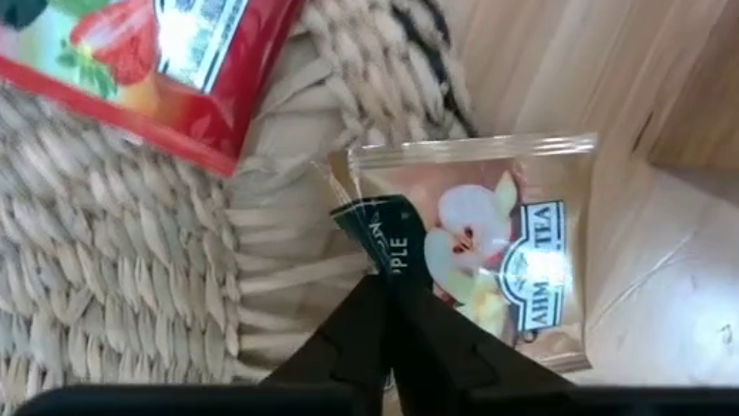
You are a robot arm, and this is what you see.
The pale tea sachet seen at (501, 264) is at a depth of 0.111 metres.
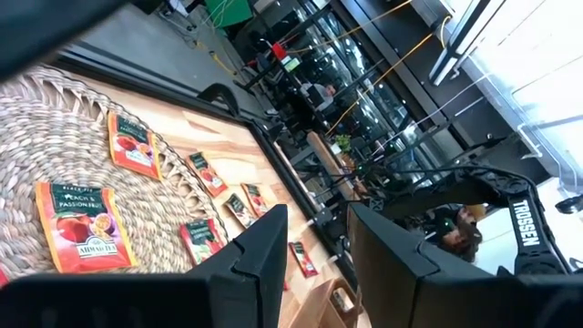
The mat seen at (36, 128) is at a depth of 0.252 metres.
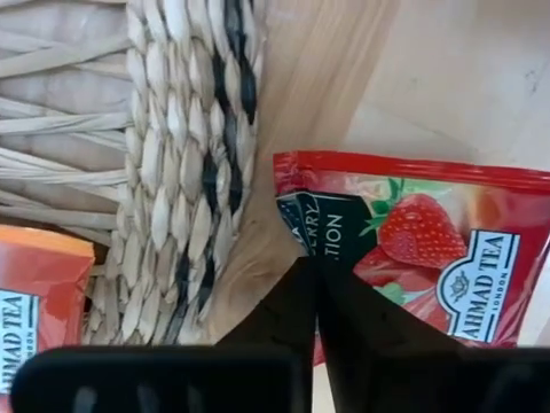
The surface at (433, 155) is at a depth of 0.098 metres.
